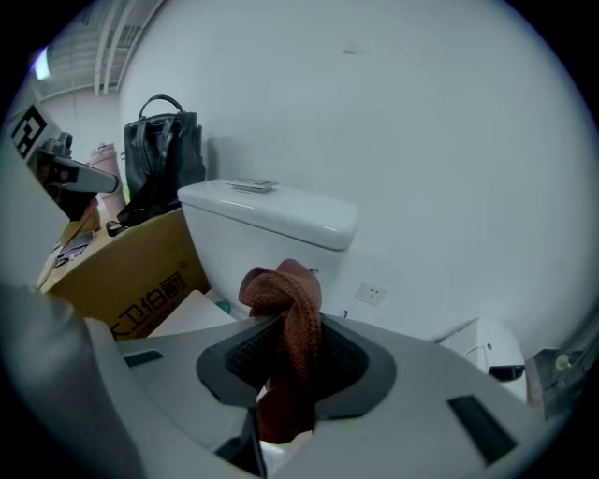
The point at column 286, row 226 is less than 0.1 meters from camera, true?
no
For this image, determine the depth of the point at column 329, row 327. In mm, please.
81 millimeters.
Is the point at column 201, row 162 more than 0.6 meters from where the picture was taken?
no
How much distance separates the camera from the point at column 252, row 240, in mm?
It's about 195 millimeters away.
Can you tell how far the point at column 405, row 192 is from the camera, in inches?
The point at column 405, row 192 sits about 9.8 inches away.
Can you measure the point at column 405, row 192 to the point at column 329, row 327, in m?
Straight line: 0.309 meters.
